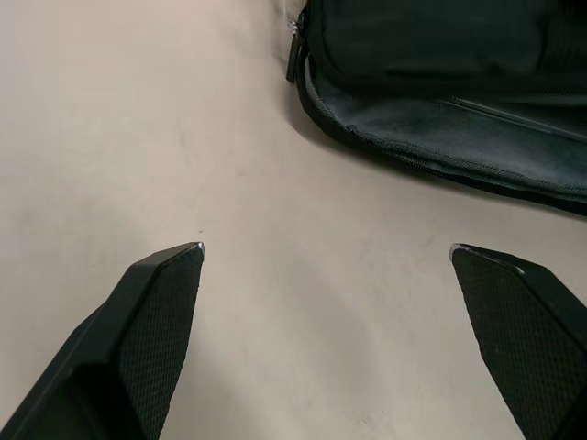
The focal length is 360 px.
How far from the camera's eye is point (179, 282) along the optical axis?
0.083 metres

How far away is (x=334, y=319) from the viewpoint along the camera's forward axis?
0.147 meters

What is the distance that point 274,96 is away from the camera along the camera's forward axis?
0.214m

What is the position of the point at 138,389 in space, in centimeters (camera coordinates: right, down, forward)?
(-2.7, 2.9, 6.2)

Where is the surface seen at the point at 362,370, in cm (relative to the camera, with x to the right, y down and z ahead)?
(2.6, 5.7, 13.6)

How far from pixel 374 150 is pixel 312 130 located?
0.037m

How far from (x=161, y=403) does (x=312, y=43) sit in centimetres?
18.1

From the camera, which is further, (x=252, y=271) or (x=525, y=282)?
(x=252, y=271)

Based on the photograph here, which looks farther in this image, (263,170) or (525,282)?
(263,170)

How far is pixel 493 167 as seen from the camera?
0.196 metres

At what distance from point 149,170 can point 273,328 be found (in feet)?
0.314

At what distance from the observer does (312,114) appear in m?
0.198

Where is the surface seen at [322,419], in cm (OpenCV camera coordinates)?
(1.0, 7.0, 12.6)

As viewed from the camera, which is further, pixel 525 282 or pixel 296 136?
pixel 296 136

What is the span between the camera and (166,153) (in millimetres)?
181

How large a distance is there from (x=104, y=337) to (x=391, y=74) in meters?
0.165

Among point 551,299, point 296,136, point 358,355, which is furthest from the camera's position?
point 296,136

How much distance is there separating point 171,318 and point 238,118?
0.145m

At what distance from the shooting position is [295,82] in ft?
0.730

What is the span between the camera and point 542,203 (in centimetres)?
19.9

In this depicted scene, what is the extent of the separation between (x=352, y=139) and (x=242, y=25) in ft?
0.406

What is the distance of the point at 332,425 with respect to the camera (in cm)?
12.5

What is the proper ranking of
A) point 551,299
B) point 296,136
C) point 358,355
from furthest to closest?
1. point 296,136
2. point 358,355
3. point 551,299
